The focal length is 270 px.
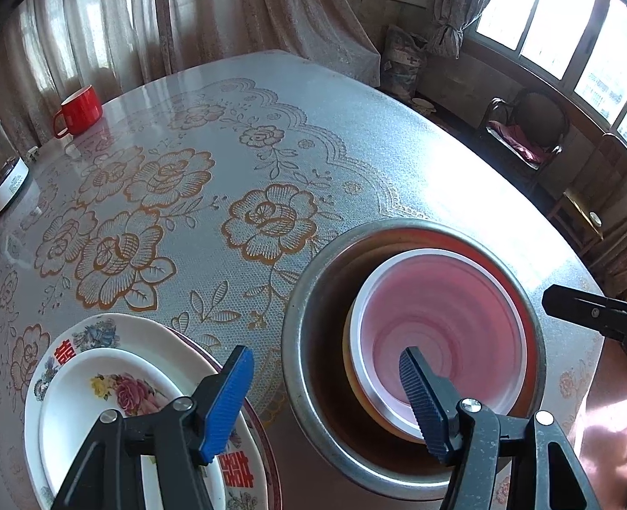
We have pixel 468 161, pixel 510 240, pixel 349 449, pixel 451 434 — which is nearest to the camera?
pixel 451 434

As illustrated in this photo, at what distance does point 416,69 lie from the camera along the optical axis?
1879 millimetres

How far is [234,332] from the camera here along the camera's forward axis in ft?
0.597

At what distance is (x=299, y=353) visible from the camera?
125 mm

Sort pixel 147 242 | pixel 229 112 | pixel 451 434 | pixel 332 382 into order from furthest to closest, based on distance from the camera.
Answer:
pixel 229 112
pixel 147 242
pixel 332 382
pixel 451 434

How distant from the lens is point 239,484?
96 millimetres

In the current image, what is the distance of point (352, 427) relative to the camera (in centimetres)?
11.5

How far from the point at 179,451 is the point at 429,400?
0.259ft

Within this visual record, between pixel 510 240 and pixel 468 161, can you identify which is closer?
pixel 510 240

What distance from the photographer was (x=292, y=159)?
294 mm

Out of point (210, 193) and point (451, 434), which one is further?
point (210, 193)

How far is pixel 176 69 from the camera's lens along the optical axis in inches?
46.70

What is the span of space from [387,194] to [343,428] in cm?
22.4

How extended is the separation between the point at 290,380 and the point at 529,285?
0.863ft

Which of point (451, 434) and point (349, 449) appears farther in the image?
point (349, 449)

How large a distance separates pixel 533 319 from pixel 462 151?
11.85 inches

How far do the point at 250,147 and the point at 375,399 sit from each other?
29.7 cm

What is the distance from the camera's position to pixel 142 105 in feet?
1.330

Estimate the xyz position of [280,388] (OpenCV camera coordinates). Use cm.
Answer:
(-2.2, 8.7, 16.2)

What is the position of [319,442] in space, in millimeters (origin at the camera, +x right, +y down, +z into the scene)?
(2, 83, 100)

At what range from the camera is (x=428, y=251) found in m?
0.155

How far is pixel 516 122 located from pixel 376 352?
2.214m

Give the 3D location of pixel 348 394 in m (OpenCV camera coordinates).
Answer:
(0.017, 0.072, 0.126)
